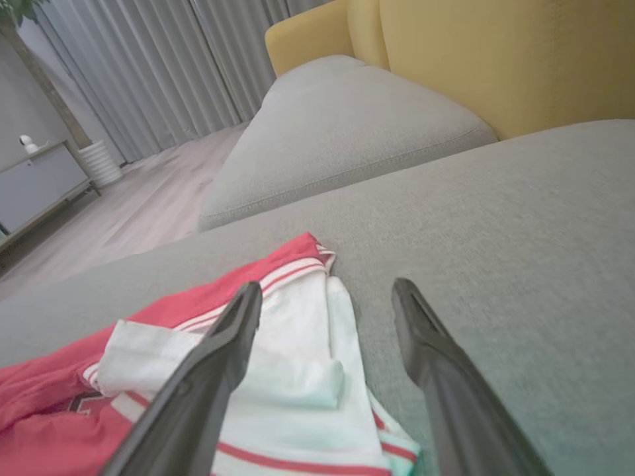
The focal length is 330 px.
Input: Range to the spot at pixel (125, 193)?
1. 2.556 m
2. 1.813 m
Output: 1.
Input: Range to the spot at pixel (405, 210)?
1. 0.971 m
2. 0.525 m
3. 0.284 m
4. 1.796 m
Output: 3.
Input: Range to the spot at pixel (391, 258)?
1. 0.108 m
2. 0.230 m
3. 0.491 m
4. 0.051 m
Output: 2.
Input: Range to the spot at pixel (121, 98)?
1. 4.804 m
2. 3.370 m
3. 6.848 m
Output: 2.
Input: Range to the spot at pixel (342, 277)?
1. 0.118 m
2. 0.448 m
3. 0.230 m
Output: 3.
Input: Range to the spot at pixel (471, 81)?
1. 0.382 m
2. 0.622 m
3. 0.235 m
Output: 2.
